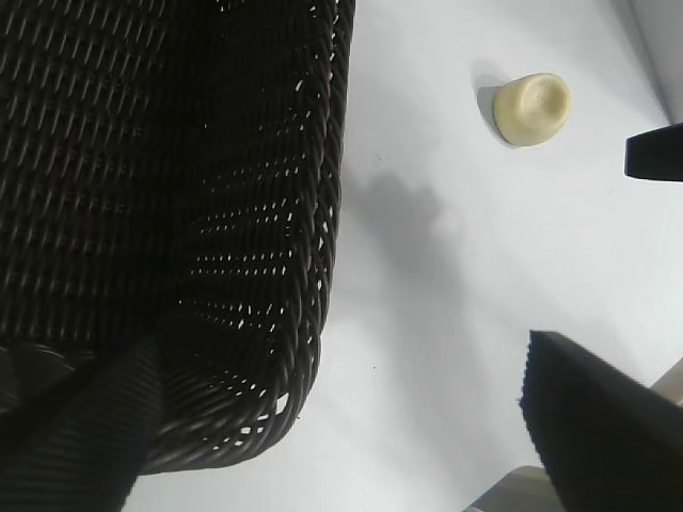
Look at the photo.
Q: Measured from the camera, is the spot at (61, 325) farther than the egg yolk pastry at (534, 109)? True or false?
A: false
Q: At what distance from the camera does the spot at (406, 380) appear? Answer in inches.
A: The camera is 14.9 inches from the spot at (406, 380).
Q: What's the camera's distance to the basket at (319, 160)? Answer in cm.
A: Maybe 24.1 centimetres.
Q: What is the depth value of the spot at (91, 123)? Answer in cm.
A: I'd say 28.8 centimetres.
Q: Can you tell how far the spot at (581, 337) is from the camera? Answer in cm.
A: The camera is 45.9 centimetres from the spot at (581, 337).
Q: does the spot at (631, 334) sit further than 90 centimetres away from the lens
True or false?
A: false
